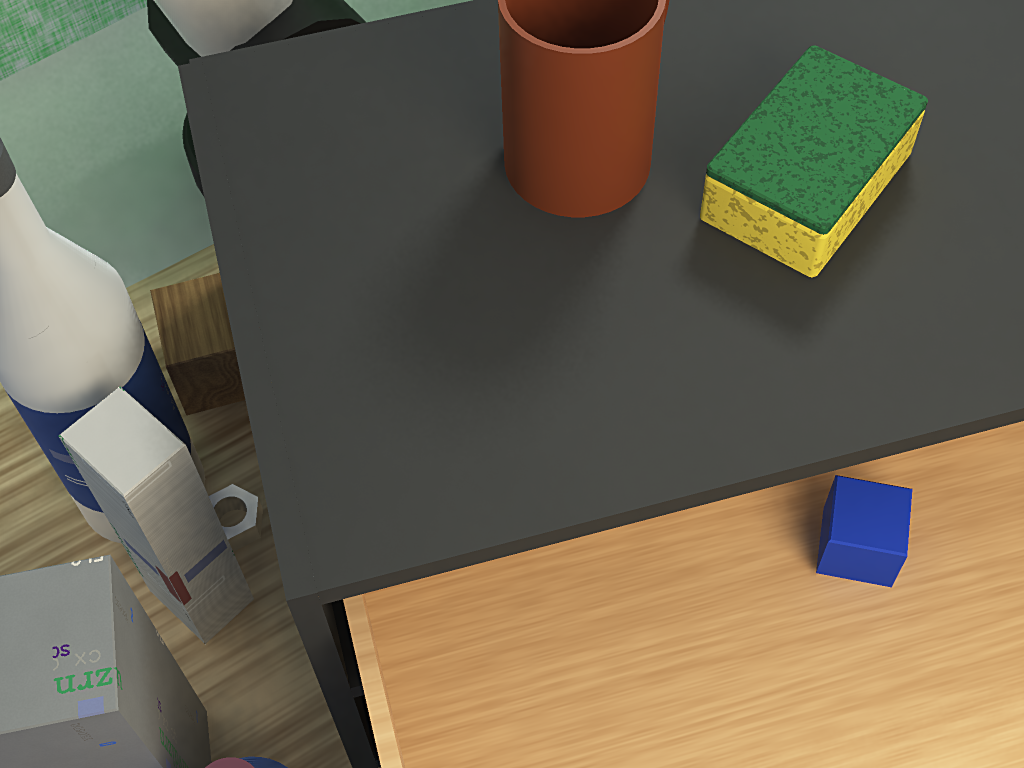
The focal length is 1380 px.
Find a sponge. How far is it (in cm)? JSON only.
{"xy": [811, 159], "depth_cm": 61.7}
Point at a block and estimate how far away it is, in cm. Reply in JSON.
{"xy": [864, 531], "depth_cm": 63.6}
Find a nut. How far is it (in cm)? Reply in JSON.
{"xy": [239, 502], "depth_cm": 82.1}
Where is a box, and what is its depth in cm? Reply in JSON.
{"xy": [159, 511], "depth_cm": 66.4}
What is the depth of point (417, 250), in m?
0.642
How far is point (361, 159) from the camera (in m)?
0.673
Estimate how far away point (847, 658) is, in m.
0.641
